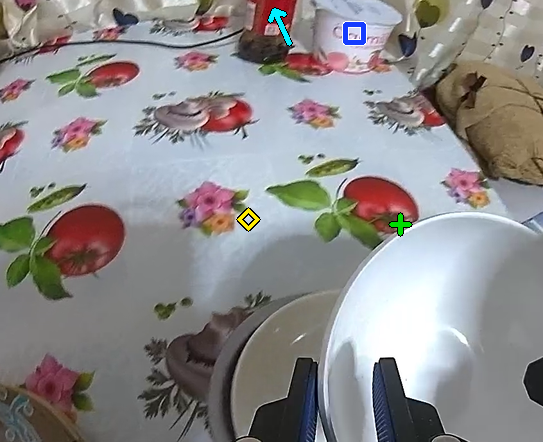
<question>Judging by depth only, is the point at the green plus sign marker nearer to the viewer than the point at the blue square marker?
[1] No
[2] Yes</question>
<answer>2</answer>
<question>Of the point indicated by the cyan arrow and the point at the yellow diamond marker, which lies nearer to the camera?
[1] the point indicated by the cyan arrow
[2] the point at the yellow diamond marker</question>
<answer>2</answer>
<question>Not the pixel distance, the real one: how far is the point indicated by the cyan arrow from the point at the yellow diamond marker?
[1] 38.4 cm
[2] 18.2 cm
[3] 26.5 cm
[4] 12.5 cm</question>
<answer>3</answer>
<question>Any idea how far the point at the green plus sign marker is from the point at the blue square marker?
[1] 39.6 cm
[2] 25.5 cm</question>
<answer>2</answer>
